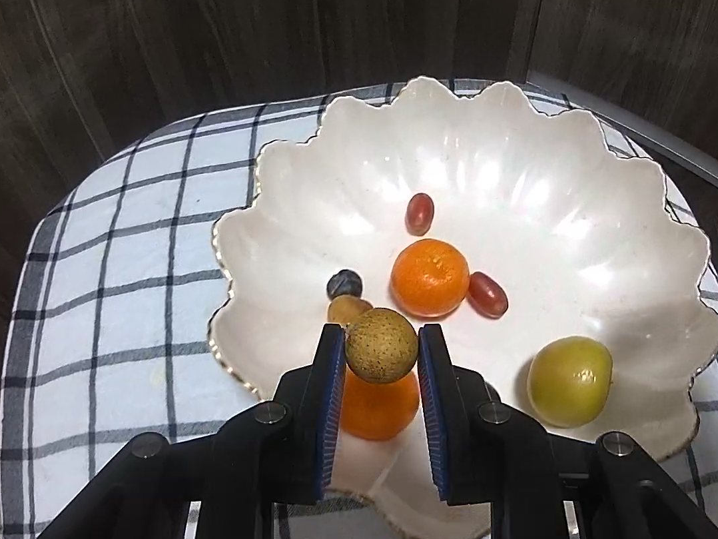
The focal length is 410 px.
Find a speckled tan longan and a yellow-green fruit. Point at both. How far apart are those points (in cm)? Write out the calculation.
Speckled tan longan: pixel (381, 346), depth ≈ 11.2 cm
Yellow-green fruit: pixel (571, 380), depth ≈ 17.1 cm
Difference in the image plane ≈ 9.9 cm
Depth difference = 17.1 - 11.2 = 5.9 cm
Straight-line distance = sqrt(difference in the image plane^2 + depth difference^2) = sqrt(9.9^2 + 5.9^2) = 11.5 cm
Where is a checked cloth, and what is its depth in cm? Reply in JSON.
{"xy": [120, 279], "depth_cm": 25.7}
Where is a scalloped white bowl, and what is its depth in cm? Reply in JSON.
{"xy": [619, 192], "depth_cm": 25.1}
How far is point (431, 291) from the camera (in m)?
0.220
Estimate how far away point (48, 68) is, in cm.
32.1
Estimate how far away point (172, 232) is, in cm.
28.5
